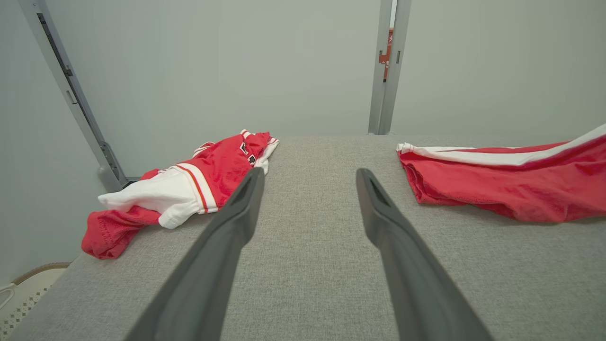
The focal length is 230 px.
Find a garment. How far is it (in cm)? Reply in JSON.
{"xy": [180, 191], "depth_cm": 27.2}
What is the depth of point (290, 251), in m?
0.238
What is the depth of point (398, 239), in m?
0.069
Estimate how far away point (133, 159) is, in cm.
87.4
